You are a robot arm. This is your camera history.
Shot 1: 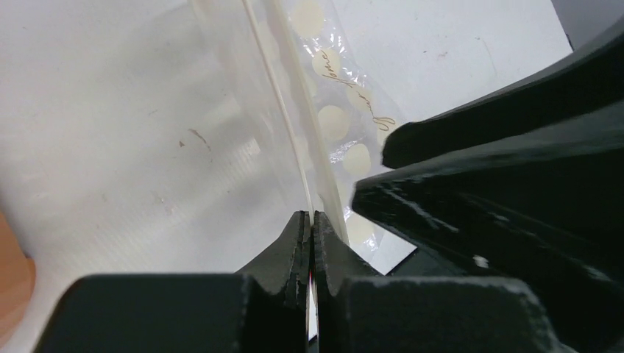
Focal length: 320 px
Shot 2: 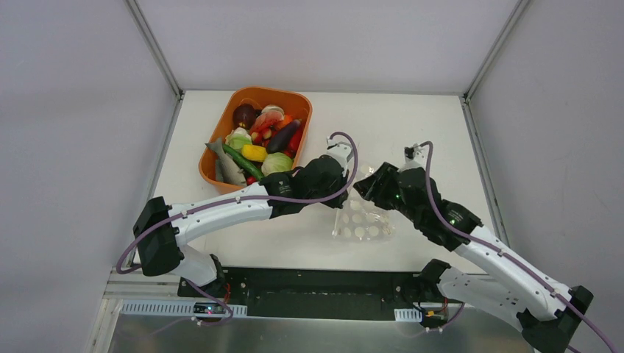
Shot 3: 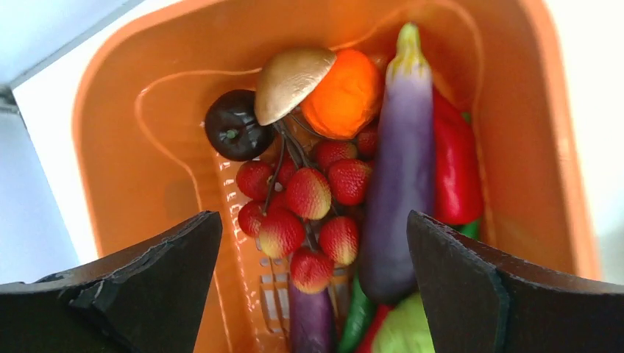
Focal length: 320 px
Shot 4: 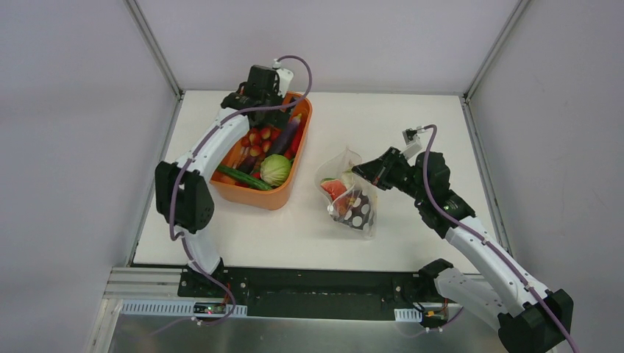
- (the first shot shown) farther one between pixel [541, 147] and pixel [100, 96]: Pixel [100, 96].
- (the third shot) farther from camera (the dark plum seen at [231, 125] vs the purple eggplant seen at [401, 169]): The dark plum.
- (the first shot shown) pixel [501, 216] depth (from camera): 0.090 meters.
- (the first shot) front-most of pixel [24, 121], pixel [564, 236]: Pixel [564, 236].
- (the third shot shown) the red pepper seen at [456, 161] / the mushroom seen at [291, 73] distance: 0.134 meters.
